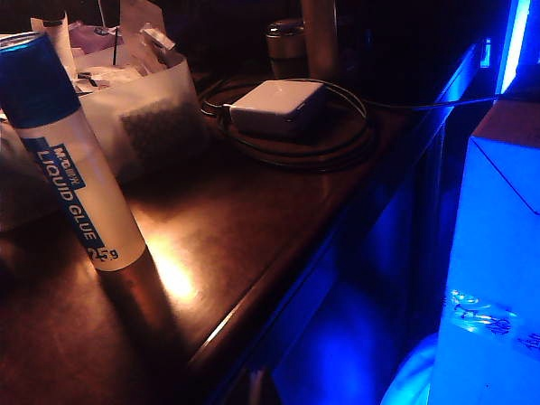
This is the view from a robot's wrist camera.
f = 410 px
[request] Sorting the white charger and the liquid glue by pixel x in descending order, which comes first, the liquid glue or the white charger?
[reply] The white charger.
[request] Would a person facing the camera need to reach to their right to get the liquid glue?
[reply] Yes.
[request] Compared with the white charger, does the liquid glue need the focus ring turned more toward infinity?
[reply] No.
